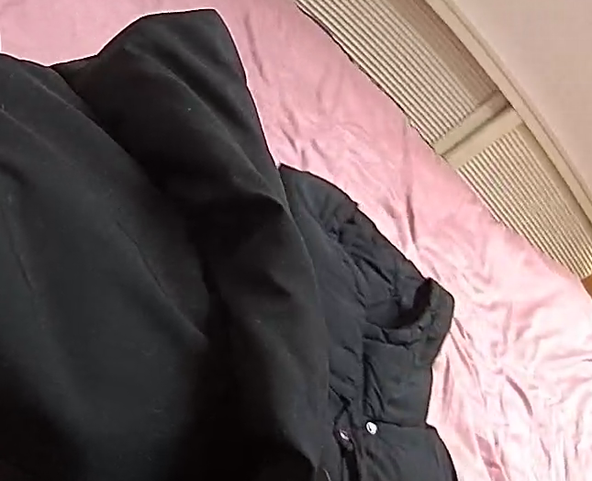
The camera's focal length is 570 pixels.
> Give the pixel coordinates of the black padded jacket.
(377, 394)
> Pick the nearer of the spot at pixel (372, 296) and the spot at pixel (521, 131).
spot at pixel (372, 296)
